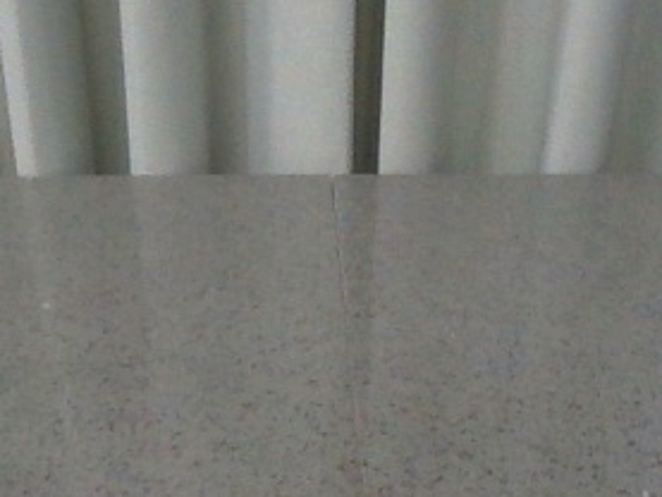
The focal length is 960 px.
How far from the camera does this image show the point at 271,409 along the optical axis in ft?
1.33

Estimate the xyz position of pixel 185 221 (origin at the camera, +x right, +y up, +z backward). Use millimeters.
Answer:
(-91, 17, -593)

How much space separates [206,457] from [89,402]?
6.7 cm

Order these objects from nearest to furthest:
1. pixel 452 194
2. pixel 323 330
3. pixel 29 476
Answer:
1. pixel 29 476
2. pixel 323 330
3. pixel 452 194

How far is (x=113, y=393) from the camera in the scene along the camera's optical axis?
1.357ft

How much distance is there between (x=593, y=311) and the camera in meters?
0.50

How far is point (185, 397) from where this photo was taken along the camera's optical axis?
41.4 centimetres

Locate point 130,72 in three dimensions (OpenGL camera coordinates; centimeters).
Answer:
(-14.0, 12.1, -66.6)

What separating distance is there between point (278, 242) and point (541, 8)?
24.8 cm

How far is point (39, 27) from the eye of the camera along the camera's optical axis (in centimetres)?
64.5

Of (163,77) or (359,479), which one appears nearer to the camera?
(359,479)

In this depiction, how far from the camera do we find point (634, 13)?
666 mm

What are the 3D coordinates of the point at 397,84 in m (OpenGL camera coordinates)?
(0.044, 0.110, -0.668)

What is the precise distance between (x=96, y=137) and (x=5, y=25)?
0.349ft

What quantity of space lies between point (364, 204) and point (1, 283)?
236mm

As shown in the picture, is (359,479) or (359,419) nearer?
(359,479)

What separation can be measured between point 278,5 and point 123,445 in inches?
14.39

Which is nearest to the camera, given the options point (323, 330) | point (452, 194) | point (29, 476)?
point (29, 476)

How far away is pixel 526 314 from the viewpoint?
49.5 cm

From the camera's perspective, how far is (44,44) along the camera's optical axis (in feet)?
2.14

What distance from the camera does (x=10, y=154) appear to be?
712 millimetres

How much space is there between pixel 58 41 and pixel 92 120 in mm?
64
